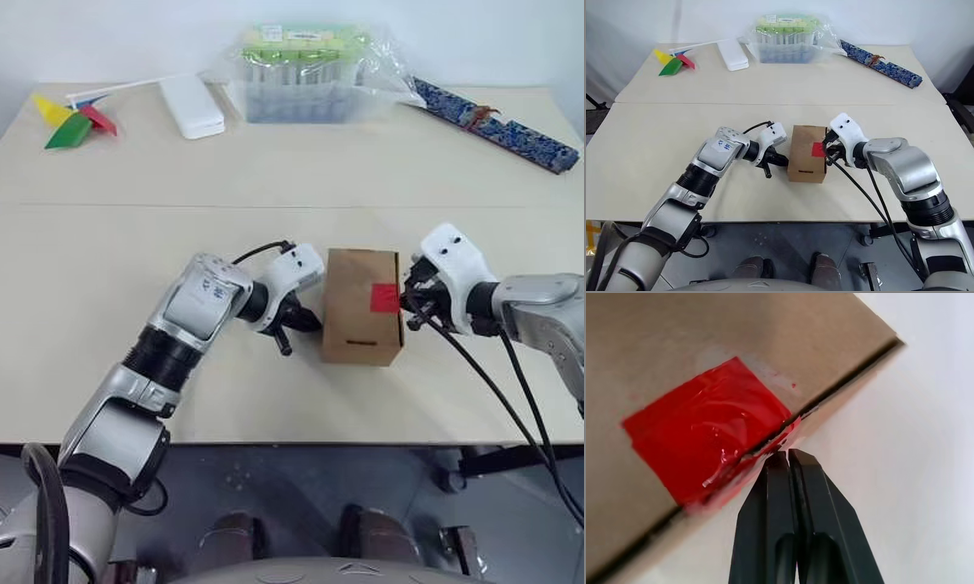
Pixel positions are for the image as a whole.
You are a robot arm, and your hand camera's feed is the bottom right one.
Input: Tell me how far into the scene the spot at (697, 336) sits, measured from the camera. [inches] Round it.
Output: Around 3 in.
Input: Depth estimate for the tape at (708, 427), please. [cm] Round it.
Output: Around 7 cm.
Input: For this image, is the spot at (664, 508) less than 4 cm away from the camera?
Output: Nope.
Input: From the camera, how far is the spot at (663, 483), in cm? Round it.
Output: Around 6 cm.
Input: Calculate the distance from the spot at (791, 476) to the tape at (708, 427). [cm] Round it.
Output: Around 3 cm.
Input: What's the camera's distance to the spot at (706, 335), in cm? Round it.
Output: Around 9 cm.
